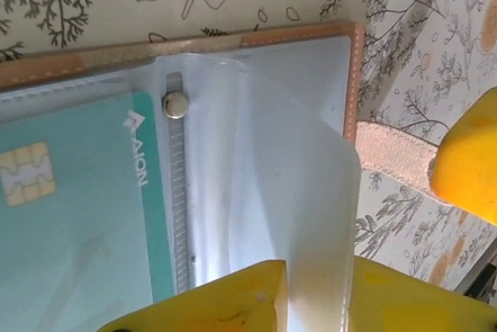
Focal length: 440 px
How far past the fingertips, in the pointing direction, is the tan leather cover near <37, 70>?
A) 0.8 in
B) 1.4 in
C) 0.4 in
C)
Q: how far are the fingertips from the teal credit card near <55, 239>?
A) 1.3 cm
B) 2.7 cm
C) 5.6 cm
C)
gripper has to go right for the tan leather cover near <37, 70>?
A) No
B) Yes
A)
